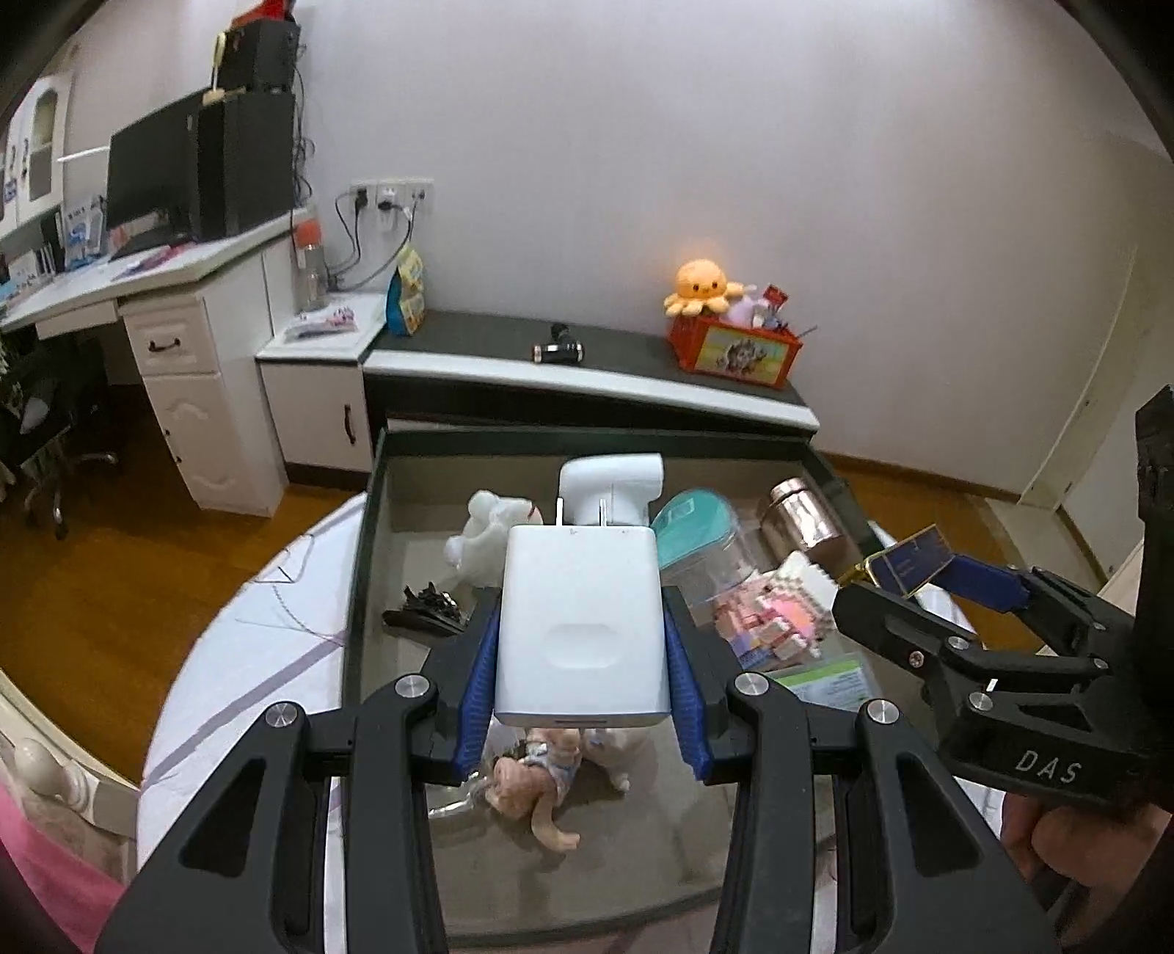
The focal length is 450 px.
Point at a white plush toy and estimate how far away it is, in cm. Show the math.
Location: (481, 533)
Endpoints: (461, 579), (514, 498)
Size in the image = √((514 − 461)² + (579 − 498)²) = 97 px
Real size ≈ 4.5 cm
Depth = focal length × real size / size in the image = 450 × 4.5 / 97 = 20.9 cm
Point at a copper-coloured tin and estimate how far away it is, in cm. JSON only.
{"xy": [800, 514], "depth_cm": 25.4}
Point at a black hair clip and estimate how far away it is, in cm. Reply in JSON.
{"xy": [426, 610], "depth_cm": 19.9}
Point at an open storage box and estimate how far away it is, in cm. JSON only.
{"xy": [367, 529], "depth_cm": 18.4}
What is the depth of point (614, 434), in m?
0.26
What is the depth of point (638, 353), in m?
1.19
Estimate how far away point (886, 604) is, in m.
0.11
